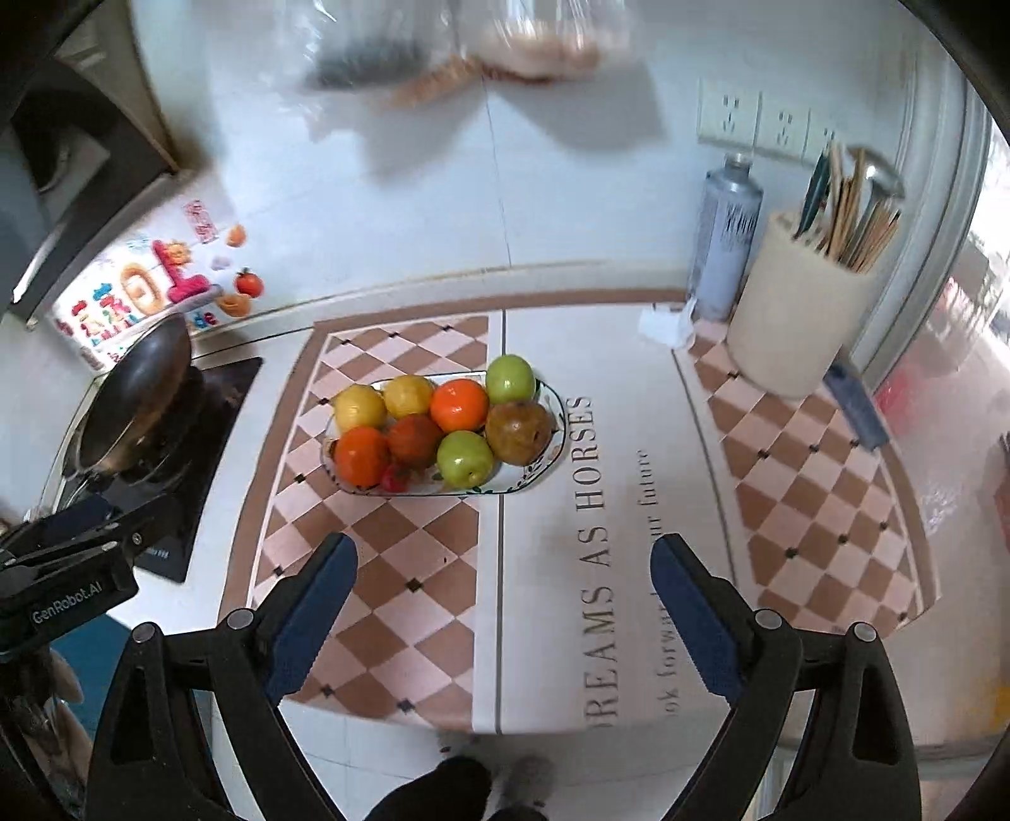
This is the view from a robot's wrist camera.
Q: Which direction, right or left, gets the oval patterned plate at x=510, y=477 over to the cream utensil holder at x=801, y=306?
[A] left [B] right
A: B
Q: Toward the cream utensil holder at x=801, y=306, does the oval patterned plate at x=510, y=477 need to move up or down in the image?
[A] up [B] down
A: A
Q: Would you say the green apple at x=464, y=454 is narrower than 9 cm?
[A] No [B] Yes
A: B
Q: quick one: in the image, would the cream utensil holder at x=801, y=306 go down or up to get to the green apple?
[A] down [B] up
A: A
